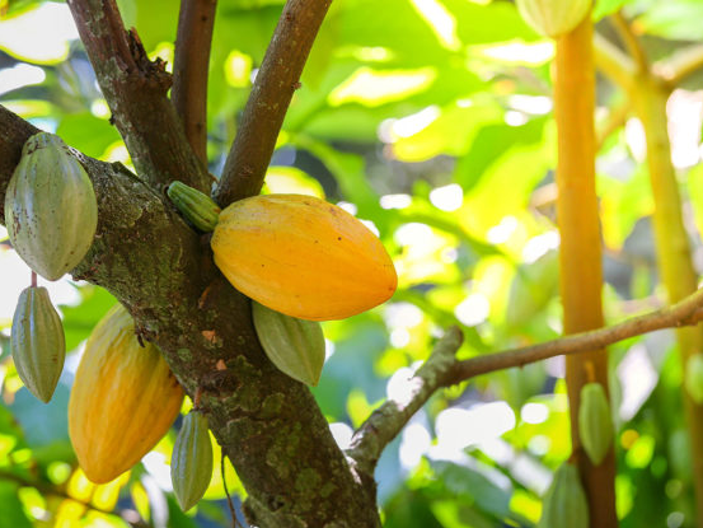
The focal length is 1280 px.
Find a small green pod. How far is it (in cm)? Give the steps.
Location: (50, 208)
Opposite edges: (45, 132), (55, 279)
Apparent span = sqrt((55 - 45)^2 + (279 - 132)^2) = 147 px
Actual span ≈ 11.7 cm
Distance = focal length * actual span / apparent span = 1280 * 11.7 / 147 = 101.9 cm
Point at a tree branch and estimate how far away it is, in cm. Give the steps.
Location: (403, 409)
Opposite edges: (356, 467), (462, 332)
Apparent span = sqrt((462 - 356)^2 + (467 - 332)^2) = 172 px
Actual span ≈ 18.5 cm
Distance = focal length * actual span / apparent span = 1280 * 18.5 / 172 = 137.7 cm
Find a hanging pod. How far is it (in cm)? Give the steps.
Location: (120, 398)
Opposite edges: (108, 481), (126, 311)
Apparent span = sqrt((126 - 108)^2 + (481 - 311)^2) = 171 px
Actual span ≈ 16.4 cm
Distance = focal length * actual span / apparent span = 1280 * 16.4 / 171 = 122.8 cm
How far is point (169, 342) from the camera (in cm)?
116.4
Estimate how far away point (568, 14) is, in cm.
140.9
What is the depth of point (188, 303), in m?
1.150
